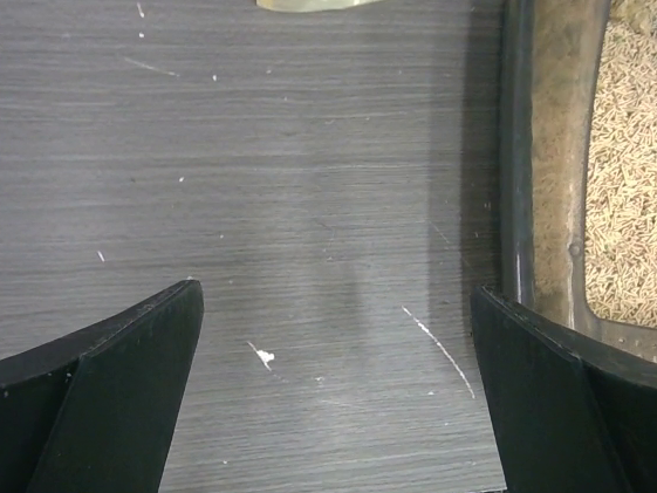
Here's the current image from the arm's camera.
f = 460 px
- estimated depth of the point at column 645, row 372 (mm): 78
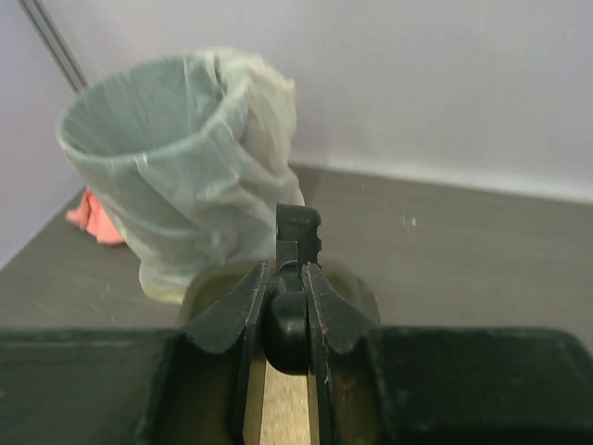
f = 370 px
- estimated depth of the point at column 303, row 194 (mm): 700
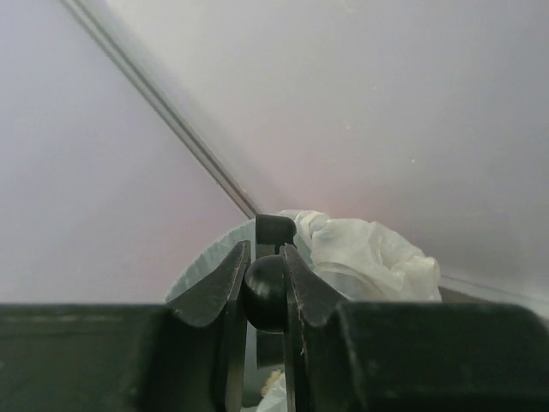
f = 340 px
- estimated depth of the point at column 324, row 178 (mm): 549
